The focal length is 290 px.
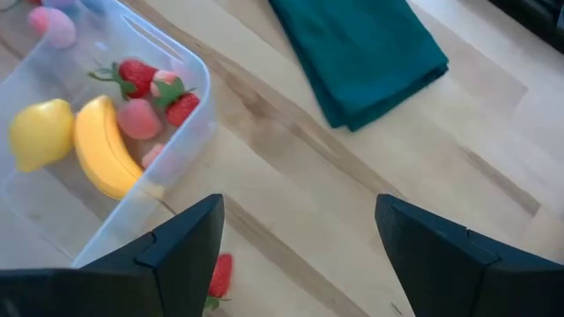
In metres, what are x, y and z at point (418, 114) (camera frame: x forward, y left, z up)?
(0.271, -0.130, 0.042)

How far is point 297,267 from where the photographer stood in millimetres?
247

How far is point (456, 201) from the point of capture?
25.9 centimetres

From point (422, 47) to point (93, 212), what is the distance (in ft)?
1.09

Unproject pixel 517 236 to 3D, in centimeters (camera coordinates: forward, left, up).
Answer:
(25.6, -21.3, -7.0)

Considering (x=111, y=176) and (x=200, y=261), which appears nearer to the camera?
(x=200, y=261)

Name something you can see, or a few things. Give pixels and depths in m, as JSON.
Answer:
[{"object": "folded green cloth", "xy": [358, 48], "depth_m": 0.270}, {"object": "banana", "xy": [100, 158], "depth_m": 0.221}, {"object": "lemon", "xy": [37, 132], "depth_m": 0.219}]

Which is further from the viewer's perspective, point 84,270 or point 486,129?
point 486,129

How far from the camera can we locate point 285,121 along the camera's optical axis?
26.7 centimetres

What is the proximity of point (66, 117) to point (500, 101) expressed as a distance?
38.8 centimetres

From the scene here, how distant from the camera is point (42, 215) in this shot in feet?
0.81

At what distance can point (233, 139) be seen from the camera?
26.3cm

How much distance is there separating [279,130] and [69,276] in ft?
0.77

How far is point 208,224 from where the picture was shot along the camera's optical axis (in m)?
0.09

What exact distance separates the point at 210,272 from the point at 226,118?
19.2cm

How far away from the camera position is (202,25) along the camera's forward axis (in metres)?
0.28

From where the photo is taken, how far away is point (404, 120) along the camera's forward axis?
0.885ft
